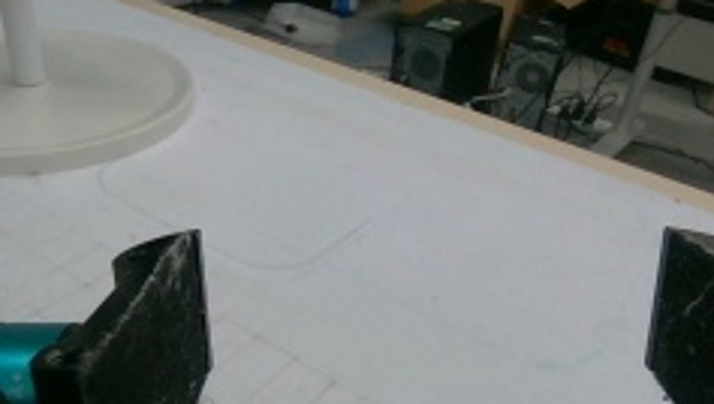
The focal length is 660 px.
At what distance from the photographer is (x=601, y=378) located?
0.877ft

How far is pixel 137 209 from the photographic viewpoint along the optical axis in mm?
338

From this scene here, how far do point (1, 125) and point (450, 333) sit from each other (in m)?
0.284

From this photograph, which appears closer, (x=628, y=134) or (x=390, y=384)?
(x=390, y=384)

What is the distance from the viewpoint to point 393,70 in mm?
1783

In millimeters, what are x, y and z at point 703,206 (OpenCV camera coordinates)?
(219, 3, 412)

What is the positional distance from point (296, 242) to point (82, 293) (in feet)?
0.335

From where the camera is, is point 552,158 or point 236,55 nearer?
point 552,158

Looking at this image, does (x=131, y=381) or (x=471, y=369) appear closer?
(x=131, y=381)

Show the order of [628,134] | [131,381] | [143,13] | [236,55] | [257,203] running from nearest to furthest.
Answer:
[131,381] → [257,203] → [236,55] → [143,13] → [628,134]

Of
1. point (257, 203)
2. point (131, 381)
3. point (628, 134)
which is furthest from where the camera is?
point (628, 134)

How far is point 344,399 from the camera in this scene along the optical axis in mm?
244

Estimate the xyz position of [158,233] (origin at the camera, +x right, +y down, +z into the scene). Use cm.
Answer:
(-9.8, 1.6, 32.3)

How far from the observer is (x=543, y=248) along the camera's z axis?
0.346 m

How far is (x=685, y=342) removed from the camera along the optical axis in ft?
0.295

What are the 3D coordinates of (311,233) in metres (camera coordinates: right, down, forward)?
(-0.023, 0.017, 0.337)

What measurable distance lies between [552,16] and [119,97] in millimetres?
2326

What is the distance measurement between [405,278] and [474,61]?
163.2cm

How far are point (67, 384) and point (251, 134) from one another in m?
0.371

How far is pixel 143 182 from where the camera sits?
0.362 metres

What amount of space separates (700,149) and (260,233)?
2119 millimetres

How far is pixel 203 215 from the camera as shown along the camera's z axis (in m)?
0.341

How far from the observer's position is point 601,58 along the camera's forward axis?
2.748 meters
